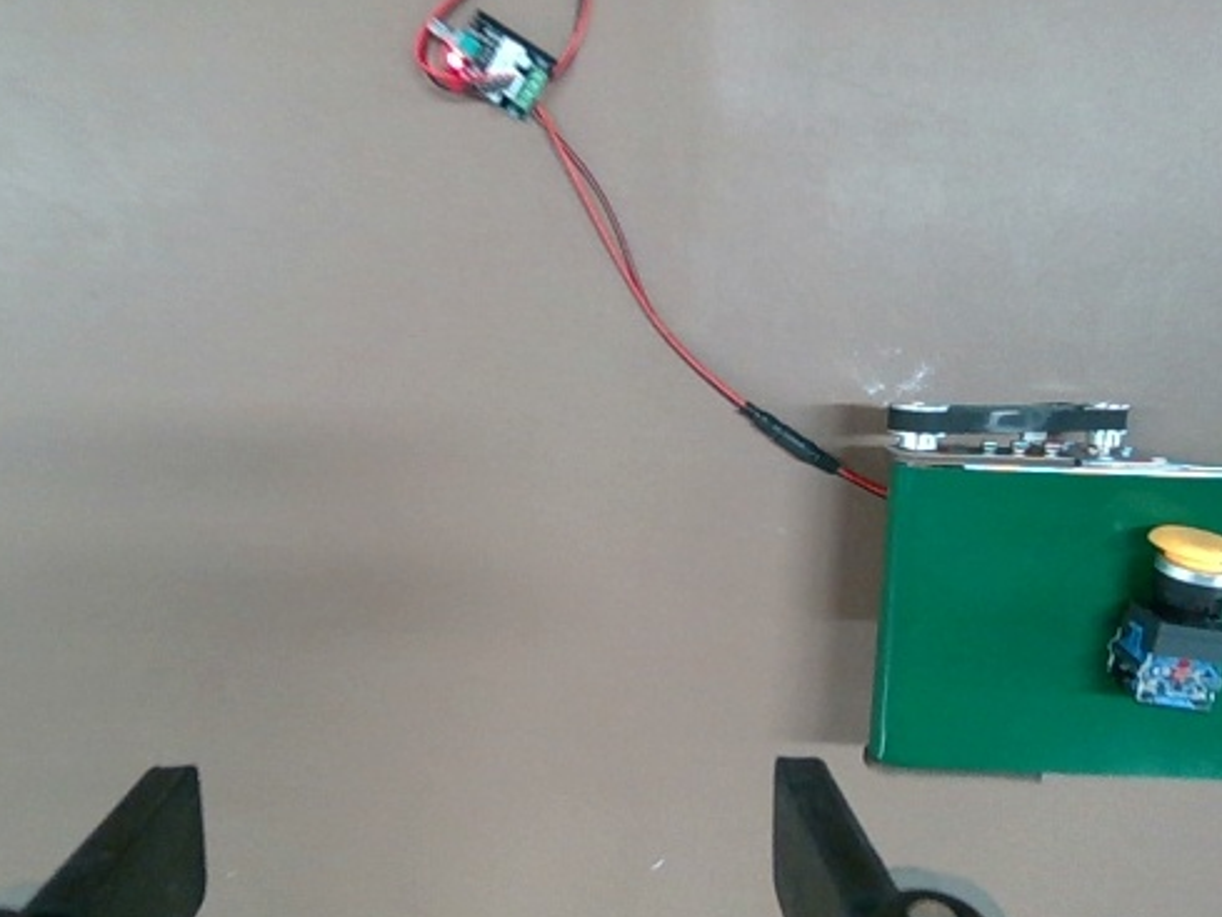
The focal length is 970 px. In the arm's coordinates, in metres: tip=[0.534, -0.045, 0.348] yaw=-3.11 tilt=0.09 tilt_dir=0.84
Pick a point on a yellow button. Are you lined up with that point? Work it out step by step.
Yellow button: pixel (1200, 550)
Spot straight below the gripper: (576, 432)
Error right in the picture ~ 0.280 m
Error up in the picture ~ -0.042 m
Picture right, in the arm's axes = (cos(yaw), sin(yaw)) = (cos(-3.11), sin(-3.11)) = (-1.000, -0.032)
Picture up, in the arm's axes = (-sin(yaw), cos(yaw)) = (0.032, -1.000)
Move = error right * picture right + error up * picture up = 0.280 * (-1.000, -0.032) + (-0.042) * (0.032, -1.000) = (-0.281, 0.033) m
Target = tip + move = (0.534, -0.045) + (-0.281, 0.033) = (0.253, -0.012) m
Distance to move = sqrt((-0.281)**2 + 0.033**2) = 0.283 m
Lined up (within 0.02 m)? 0.283 >= 0.02, so no
